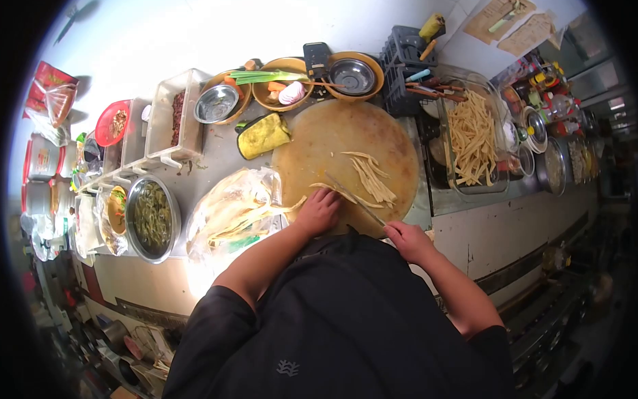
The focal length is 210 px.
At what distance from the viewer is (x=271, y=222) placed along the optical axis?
59.6cm

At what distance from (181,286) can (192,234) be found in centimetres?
114.1

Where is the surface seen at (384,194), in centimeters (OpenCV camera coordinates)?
(18.5, -1.4, 57.1)

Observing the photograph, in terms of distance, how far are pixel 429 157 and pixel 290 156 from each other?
0.429 m

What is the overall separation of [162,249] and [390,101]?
0.863 meters

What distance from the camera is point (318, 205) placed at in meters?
0.517

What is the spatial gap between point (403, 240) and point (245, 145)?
1.605 feet

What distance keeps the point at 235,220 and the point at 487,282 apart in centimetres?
201.1

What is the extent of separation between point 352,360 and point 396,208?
0.468 metres

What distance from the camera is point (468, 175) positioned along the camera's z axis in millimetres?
472

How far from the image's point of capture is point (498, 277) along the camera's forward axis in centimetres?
136.1

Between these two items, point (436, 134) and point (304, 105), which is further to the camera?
point (304, 105)

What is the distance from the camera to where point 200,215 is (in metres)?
0.540

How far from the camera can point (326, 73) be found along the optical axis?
1.736ft

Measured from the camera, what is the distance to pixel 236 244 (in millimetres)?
541

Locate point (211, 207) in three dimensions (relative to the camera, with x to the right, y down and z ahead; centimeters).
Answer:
(-29.8, 2.2, 52.7)

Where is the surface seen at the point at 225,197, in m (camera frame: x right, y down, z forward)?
(-0.238, -0.005, 0.497)

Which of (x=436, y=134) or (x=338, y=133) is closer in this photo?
(x=436, y=134)

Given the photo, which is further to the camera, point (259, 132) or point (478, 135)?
point (259, 132)

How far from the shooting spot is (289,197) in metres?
0.587

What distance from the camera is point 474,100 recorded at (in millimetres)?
462
